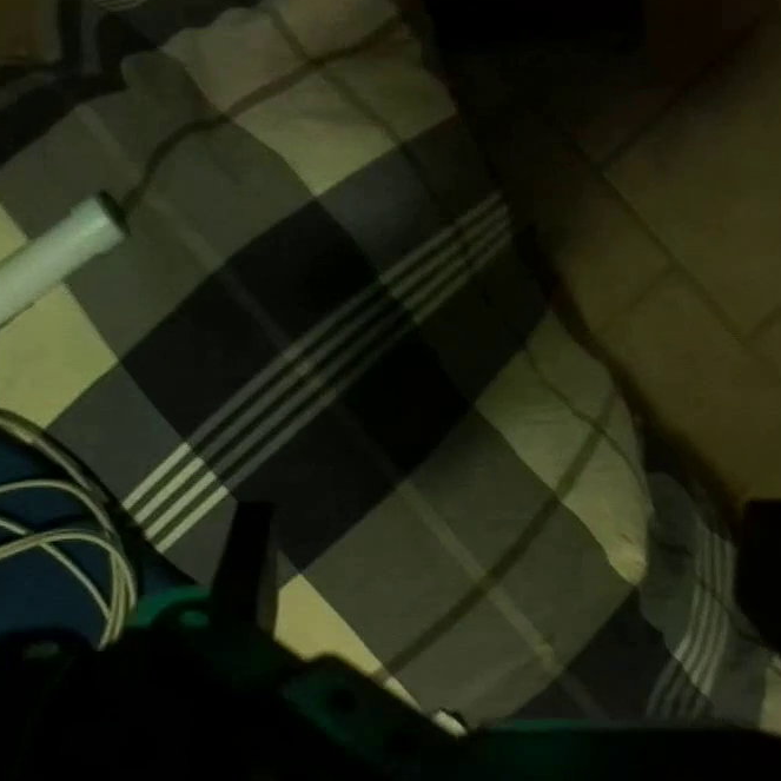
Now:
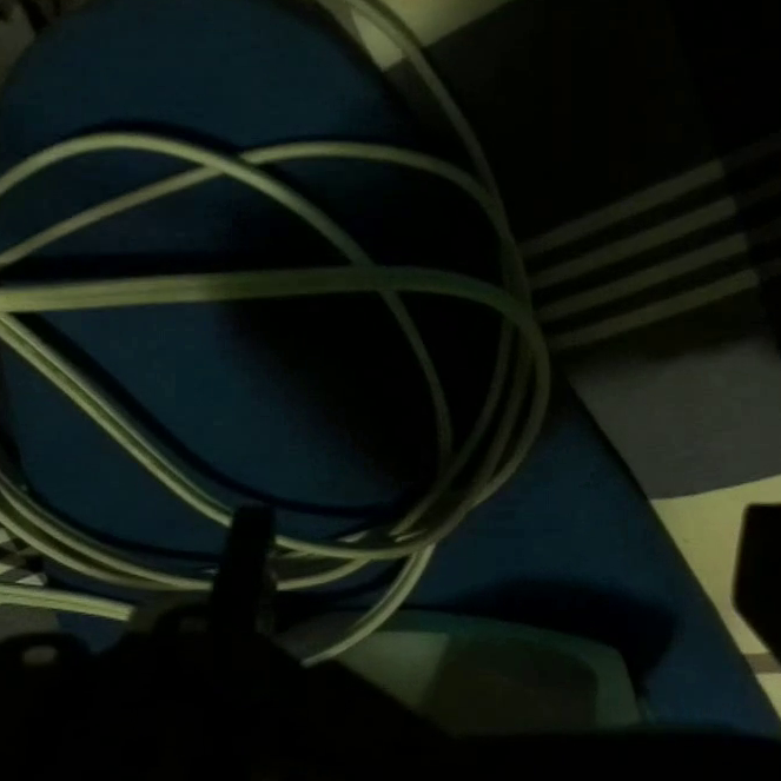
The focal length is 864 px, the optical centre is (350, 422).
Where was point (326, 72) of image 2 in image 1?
out of view
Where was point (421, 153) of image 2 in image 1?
[43, 479]
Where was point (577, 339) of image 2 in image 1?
[161, 542]
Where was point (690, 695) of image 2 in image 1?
hidden
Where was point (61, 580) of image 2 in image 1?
out of view
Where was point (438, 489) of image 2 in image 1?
[106, 639]
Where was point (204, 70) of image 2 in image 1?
out of view
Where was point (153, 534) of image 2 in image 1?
out of view
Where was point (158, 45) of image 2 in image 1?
out of view
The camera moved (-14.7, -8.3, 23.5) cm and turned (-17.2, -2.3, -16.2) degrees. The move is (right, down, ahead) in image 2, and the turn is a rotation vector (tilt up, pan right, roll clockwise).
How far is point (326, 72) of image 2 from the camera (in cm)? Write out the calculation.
In image 1: out of view, so can't triangulate
Estimated depth ≈ 21.1 cm
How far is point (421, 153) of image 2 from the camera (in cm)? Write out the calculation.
In image 1: (43, 479)
Lens distortion: small
With the camera's turn undone = (43, 479) rotated by (17.2, 2.3, 16.2) degrees = (103, 133)
Parallax in x = 103 - 421 = -318 px
Pixels from centre = 103 - 350 = -247 px
Depth = (focal length * move right - pixels from centre * move ahead) / parallax = (864 * (-14.7) - (-247) * 23.5) / (-318) = (-12700.8 - (-5804.5)) / (-318) = -6896.3 / (-318) = 21.7 cm
